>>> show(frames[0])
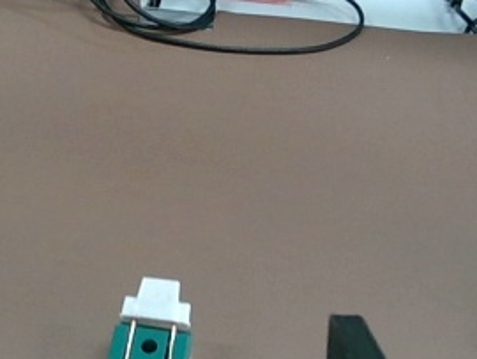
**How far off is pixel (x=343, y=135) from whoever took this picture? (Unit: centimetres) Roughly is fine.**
About 60 cm.

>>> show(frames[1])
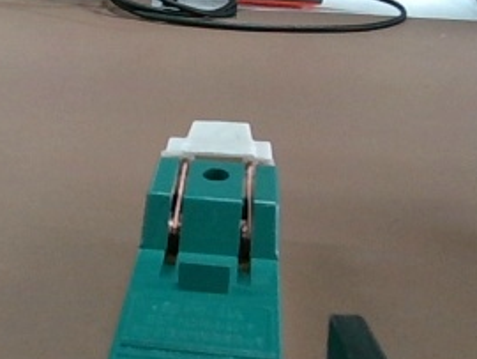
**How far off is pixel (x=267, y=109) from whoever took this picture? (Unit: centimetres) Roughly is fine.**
Approximately 42 cm.

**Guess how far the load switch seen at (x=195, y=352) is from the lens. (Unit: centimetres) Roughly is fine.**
Close to 18 cm.

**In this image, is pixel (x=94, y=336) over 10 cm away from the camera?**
Yes.

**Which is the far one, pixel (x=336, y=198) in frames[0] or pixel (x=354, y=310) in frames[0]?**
The more distant is pixel (x=336, y=198) in frames[0].

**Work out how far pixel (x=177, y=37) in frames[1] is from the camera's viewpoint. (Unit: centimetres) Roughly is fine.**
Its depth is about 54 cm.

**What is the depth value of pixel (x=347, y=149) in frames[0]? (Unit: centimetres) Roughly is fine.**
I'd say 58 cm.

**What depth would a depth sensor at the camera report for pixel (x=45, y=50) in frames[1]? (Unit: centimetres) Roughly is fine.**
That's 49 cm.

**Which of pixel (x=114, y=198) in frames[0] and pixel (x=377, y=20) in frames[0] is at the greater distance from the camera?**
pixel (x=377, y=20) in frames[0]

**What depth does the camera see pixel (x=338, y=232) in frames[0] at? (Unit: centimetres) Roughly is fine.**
Looks like 52 cm.

